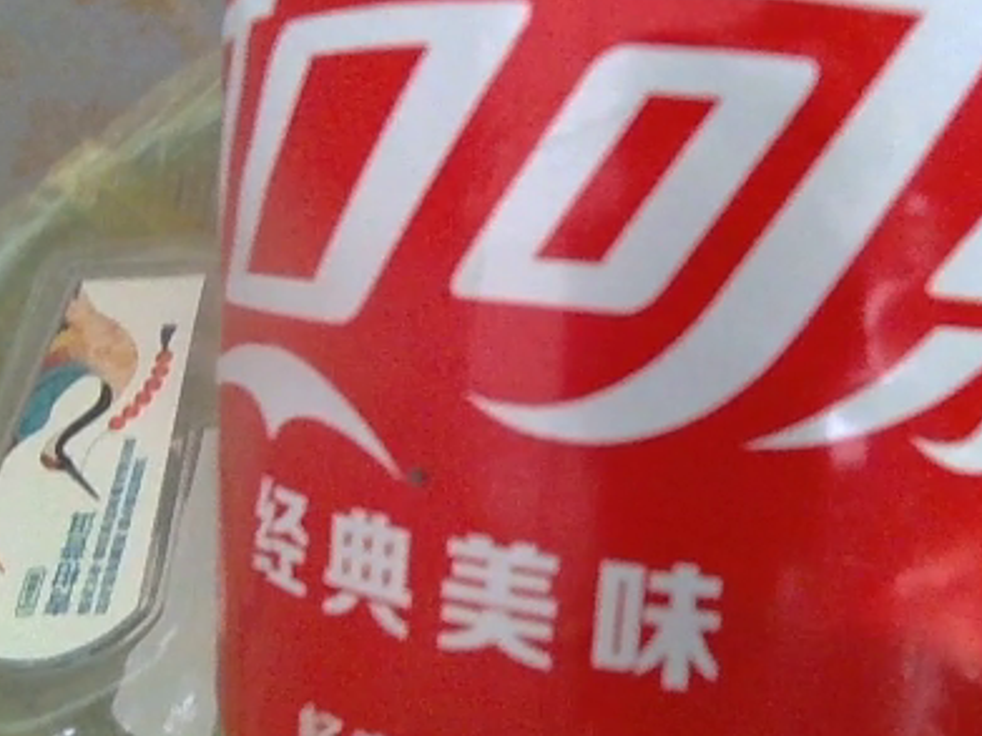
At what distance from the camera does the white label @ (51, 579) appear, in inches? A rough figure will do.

6 in

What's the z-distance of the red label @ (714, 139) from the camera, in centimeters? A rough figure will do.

5 cm

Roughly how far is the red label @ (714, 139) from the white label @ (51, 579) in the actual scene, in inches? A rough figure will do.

6 in

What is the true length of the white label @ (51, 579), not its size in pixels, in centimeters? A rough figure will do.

8 cm

